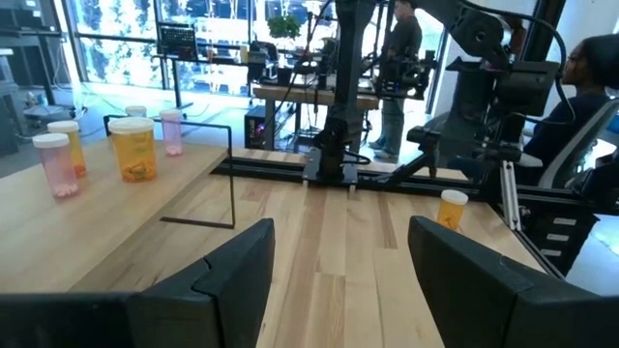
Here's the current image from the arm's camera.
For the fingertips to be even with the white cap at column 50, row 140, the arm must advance 19.9cm.
